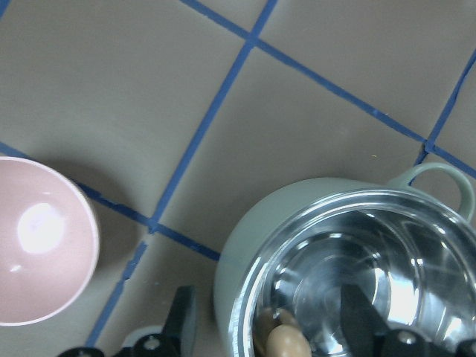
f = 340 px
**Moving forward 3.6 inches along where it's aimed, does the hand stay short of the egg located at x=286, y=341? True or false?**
true

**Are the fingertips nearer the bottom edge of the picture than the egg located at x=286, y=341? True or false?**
false

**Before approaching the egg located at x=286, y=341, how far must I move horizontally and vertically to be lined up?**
right by 1.3 inches / down by 4.7 inches

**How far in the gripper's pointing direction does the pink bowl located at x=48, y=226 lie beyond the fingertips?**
~7.8 inches

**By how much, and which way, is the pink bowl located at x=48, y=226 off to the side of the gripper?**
left by 8.3 inches

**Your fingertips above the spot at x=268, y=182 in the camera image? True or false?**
false

